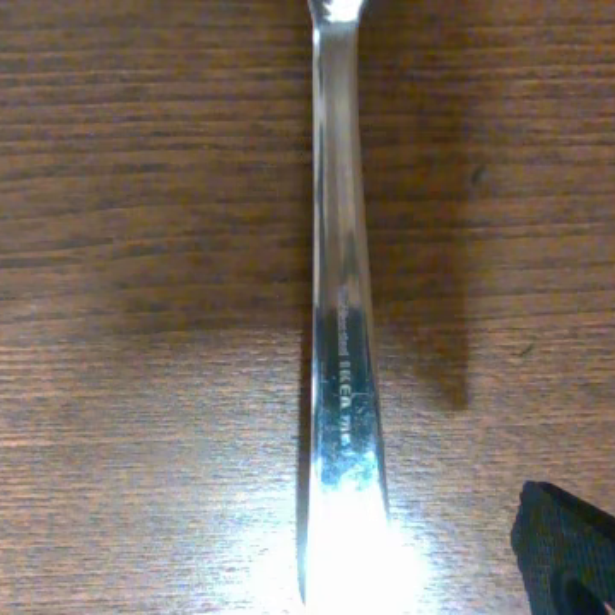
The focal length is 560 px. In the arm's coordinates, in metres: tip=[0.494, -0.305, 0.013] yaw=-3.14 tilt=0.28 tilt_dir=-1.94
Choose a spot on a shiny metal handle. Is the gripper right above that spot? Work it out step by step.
Shiny metal handle: at (339, 342)
Where the gripper would land: (235, 464)
Gap right in the image ~ 0.019 m
Gap up in the image ~ 0.026 m
Image right, in the arm's axes = (cos(yaw), sin(yaw)) = (cos(-3.14), sin(-3.14)) = (-1.000, -0.002)
Image up, in the arm's axes = (-sin(yaw), cos(yaw)) = (0.002, -1.000)
Move = gap right * image right + gap up * image up = 0.019 * (-1.000, -0.002) + 0.026 * (0.002, -1.000) = (-0.019, -0.026) m
New position = tip + move = (0.494, -0.305) + (-0.019, -0.026) = (0.475, -0.331) m
Length of the move = sqrt((-0.019)**2 + (-0.026)**2) = 0.032 m
Lined up (within 0.02 m)? 0.032 >= 0.02, so no
